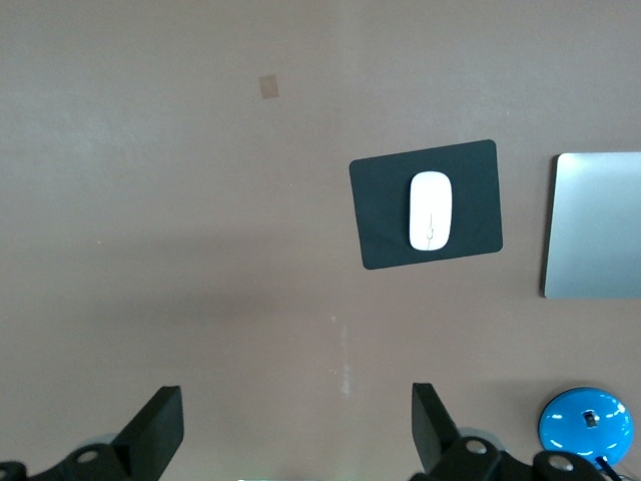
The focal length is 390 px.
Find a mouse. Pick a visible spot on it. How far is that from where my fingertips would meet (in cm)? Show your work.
Where the fingertips would meet: at (299, 391), depth ≈ 16.4 cm
Mouse: at (431, 187), depth ≈ 54.1 cm
Forward = object depth − fingertip depth = 54.1 − 16.4 = 37.7 cm
Right of the fingertips ≈ 16.0 cm
Down from the fingertips ≈ -14.2 cm
Straight-line distance = √(forward² + right² + down²) = √(37.7² + 16.0² + (-14.2)²) = 43.3 cm
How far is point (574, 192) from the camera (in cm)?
54.4
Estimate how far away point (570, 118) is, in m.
0.53
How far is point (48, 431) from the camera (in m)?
0.66
